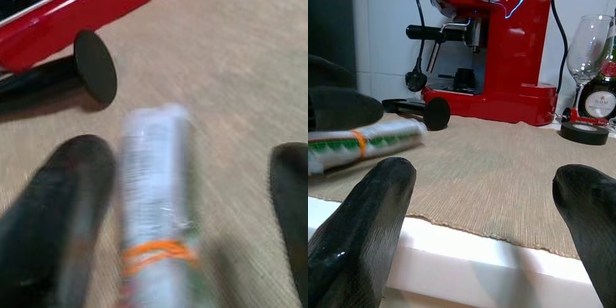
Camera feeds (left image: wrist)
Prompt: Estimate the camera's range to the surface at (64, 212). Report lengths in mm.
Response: About 69 mm

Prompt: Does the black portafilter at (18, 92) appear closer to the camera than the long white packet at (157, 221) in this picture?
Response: Nope

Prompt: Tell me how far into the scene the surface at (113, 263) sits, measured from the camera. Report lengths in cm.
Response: About 18 cm

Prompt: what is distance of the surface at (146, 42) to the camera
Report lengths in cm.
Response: About 33 cm

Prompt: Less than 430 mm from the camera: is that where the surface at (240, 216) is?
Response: Yep

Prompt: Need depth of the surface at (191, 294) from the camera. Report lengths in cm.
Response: About 15 cm

